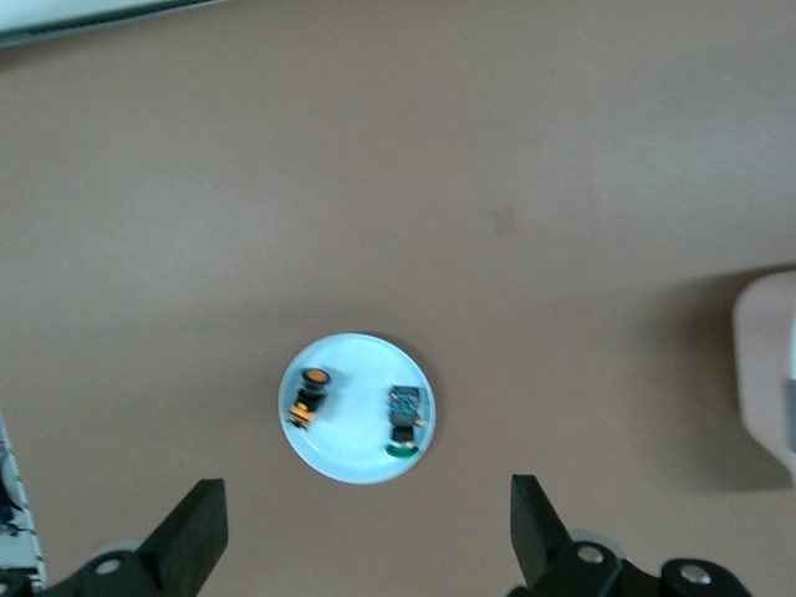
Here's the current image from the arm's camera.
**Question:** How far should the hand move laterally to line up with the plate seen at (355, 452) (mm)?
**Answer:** The horizontal offset in the image from the tool tip to the plate seen at (355, 452) is 48 mm left.

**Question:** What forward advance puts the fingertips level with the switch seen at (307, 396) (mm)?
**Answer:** In the pointing direction, the distance still to close between the jaws and the switch seen at (307, 396) is 382 mm.

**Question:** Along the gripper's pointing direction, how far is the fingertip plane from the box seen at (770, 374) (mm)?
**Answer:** The remaining forward travel before the fingers are even with the box seen at (770, 374) is 272 mm.

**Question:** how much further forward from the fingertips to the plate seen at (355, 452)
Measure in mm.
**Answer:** Depth-wise, along the approach, the plate seen at (355, 452) lies in front of the fingers by 416 mm.

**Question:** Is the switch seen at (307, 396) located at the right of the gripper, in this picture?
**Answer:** No

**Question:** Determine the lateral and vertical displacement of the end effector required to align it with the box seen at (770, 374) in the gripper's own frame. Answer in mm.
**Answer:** The alignment correction needed for the box seen at (770, 374) in the gripper's frame is 347 mm right and 27 mm down.

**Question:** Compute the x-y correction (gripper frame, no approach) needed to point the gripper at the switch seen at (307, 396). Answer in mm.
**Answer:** Aligning the claw with the switch seen at (307, 396) in the gripper's frame takes 98 mm left and 77 mm down.

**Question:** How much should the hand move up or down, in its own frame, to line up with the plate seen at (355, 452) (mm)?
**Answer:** The up/down offset of the plate seen at (355, 452) from the tool axis, in the gripper's frame, is 157 mm down.

